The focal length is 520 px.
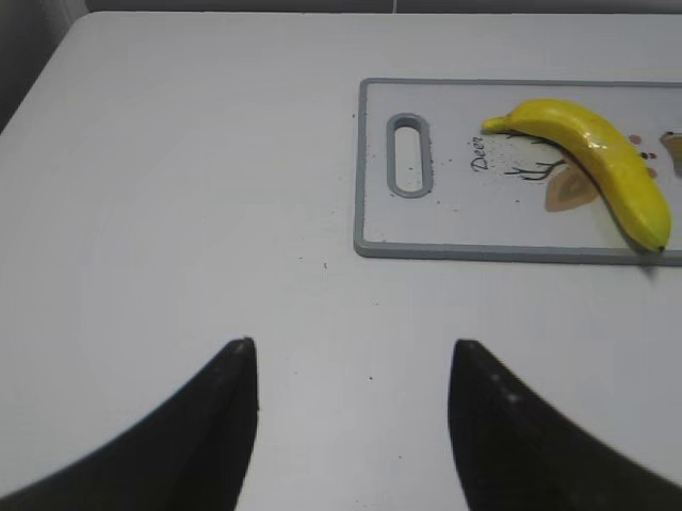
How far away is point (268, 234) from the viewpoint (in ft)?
1.40

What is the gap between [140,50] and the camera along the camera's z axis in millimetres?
585

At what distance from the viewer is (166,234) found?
16.78 inches

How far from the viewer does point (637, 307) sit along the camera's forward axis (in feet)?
1.25

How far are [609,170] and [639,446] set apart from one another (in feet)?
0.69

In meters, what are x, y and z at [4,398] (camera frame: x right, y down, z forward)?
(-0.221, 0.104, 0.344)

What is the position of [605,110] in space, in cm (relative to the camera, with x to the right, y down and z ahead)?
(25.1, -12.5, 50.7)

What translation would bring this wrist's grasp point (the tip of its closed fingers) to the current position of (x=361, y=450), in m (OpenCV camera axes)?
(0.009, 0.097, 0.202)

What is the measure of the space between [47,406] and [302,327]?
0.17 meters

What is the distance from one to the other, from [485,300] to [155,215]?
0.28 m

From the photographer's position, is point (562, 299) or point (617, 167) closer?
point (562, 299)

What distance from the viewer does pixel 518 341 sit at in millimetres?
366

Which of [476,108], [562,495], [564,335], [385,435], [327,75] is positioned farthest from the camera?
[327,75]

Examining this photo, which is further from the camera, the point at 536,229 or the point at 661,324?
the point at 536,229

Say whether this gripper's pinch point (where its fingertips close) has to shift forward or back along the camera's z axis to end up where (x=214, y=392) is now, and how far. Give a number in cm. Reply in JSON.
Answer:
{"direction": "back", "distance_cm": 2.8}

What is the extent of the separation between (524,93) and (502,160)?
10.4 centimetres

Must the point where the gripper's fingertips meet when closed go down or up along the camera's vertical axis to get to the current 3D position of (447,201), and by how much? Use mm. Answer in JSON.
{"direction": "up", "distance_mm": 64}

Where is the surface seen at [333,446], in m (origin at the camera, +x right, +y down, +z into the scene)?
(-0.007, 0.127, 0.324)

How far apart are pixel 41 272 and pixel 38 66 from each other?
37.8 cm

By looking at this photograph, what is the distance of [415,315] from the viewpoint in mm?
379

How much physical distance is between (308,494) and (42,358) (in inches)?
8.07

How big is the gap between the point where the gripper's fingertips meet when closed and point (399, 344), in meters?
0.25

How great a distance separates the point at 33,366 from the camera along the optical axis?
358 mm

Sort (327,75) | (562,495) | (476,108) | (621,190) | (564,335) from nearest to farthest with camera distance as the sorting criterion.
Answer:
(562,495), (564,335), (621,190), (476,108), (327,75)

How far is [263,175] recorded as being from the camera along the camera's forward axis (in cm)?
46.6

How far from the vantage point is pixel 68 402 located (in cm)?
34.2
